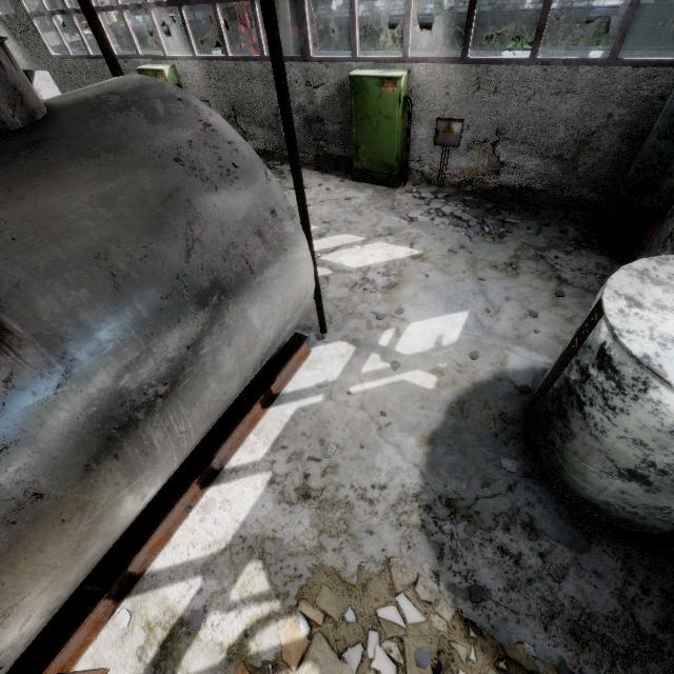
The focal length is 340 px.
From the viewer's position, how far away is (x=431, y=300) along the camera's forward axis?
20.5ft

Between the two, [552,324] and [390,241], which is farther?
[390,241]

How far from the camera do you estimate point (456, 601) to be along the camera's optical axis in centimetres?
339

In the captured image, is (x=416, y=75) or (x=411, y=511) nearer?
(x=411, y=511)

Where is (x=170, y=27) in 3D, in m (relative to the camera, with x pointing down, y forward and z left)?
(-28.16, 30.70, 15.21)

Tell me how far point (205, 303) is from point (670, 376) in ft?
12.0

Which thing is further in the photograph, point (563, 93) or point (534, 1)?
point (534, 1)

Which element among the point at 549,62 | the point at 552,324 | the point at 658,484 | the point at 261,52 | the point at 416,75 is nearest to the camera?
the point at 658,484

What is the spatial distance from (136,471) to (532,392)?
4921 mm

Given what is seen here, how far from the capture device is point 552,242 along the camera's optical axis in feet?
23.2

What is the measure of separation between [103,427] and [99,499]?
60 cm

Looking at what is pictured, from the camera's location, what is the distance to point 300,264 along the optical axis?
3896 millimetres

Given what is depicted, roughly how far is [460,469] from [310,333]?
10.4ft

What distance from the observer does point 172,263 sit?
2713 mm

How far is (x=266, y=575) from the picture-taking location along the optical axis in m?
3.67

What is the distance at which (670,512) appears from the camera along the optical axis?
10.3 ft

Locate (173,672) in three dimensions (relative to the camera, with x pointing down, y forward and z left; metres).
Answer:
(3.21, 3.22, 1.57)

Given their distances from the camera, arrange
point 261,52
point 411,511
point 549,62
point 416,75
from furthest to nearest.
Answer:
point 261,52 > point 416,75 > point 549,62 > point 411,511

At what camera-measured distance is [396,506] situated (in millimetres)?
4012

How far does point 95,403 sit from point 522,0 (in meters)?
32.7

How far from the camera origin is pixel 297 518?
4012 mm

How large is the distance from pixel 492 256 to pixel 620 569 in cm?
534

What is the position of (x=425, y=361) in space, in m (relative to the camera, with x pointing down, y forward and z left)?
(0.39, 5.35, -1.41)
